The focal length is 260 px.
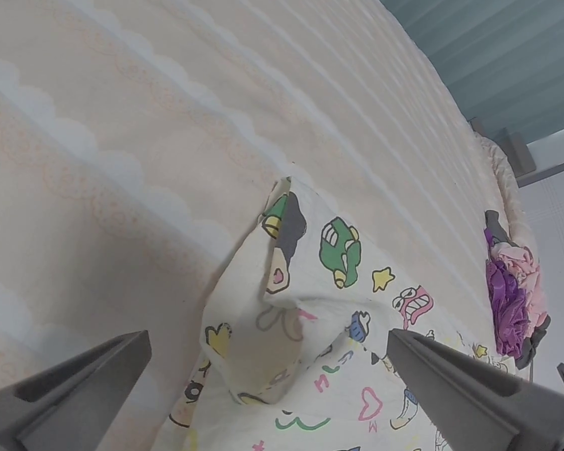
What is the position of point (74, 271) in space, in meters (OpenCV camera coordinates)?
(-0.085, 0.020, 0.088)

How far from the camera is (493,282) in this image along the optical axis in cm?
47.6

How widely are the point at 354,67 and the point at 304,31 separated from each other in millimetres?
92

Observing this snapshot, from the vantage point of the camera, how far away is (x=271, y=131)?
181 millimetres

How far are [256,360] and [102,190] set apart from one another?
0.351 feet

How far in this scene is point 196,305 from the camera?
11.8 centimetres

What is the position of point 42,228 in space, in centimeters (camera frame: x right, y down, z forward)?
(-9.8, 0.3, 8.2)

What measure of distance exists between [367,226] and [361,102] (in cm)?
17.2

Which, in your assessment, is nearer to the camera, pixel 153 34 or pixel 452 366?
pixel 452 366

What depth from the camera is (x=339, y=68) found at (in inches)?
11.44

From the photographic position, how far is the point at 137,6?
134 mm

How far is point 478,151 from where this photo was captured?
0.931 m

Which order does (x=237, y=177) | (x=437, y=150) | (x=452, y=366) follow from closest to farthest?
(x=452, y=366)
(x=237, y=177)
(x=437, y=150)

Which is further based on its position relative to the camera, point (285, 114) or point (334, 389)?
point (285, 114)

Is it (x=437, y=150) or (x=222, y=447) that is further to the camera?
(x=437, y=150)

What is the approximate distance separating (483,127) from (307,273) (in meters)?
1.942

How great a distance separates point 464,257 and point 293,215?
1.301 feet

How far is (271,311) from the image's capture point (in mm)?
132

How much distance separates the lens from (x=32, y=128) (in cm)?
8.5

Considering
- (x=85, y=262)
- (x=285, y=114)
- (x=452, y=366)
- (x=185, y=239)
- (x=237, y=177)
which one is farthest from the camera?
(x=285, y=114)

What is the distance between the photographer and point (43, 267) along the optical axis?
8.0 cm

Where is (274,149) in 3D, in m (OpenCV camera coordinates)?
(-0.005, -0.053, 0.177)

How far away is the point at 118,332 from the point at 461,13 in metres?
1.626
